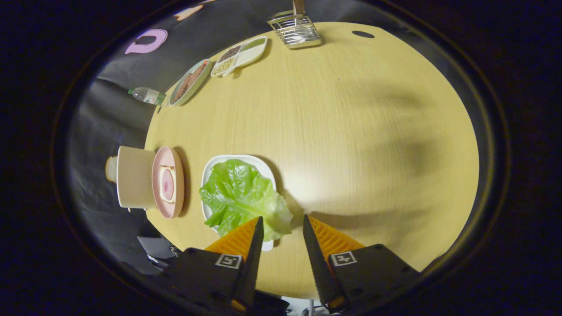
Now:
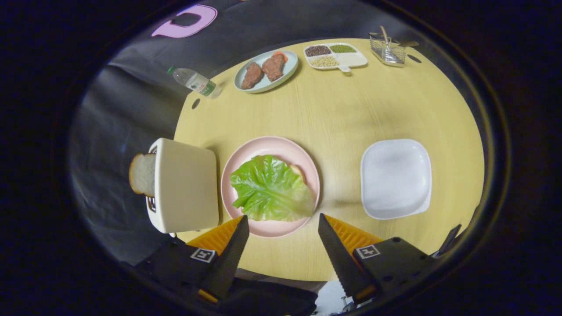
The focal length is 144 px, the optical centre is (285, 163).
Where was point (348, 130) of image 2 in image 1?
[207, 140]
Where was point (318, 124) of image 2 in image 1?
[193, 135]
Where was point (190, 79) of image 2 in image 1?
[145, 96]
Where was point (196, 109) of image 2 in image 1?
[158, 114]
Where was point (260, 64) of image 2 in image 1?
[190, 75]
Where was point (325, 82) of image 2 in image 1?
[214, 90]
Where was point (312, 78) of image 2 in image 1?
[209, 87]
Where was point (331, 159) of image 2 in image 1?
[193, 166]
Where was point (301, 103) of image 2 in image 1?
[193, 115]
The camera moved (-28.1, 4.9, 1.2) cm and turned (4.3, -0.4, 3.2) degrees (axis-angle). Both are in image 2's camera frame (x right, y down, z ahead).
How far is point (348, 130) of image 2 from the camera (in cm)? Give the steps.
Match in image 1: (207, 140)
Lens distortion: too large to triangulate
Depth by eye ≈ 25.2 cm
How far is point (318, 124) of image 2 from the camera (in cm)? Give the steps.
Match in image 1: (193, 135)
Lens distortion: too large to triangulate
Depth by eye ≈ 27.5 cm
